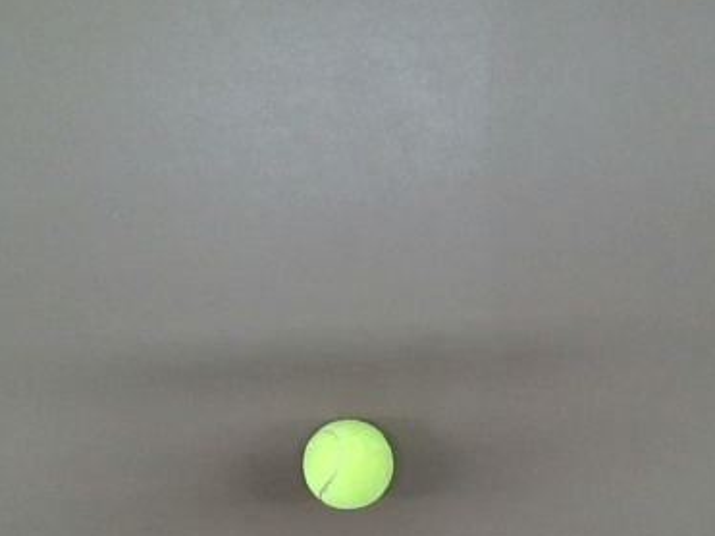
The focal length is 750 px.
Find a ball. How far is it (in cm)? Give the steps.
Position in the image: (347, 463)
Edge pixels: (301, 464), (394, 464)
Size in pixels = 394 - 301 = 93 px
Actual size ~ 6.5 cm
Distance from the camera = focal length * actual size / size in pixels = 750 * 6.5 / 93 = 52.4 cm
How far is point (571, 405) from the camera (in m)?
0.579
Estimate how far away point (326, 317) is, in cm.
56.3
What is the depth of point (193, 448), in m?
0.584
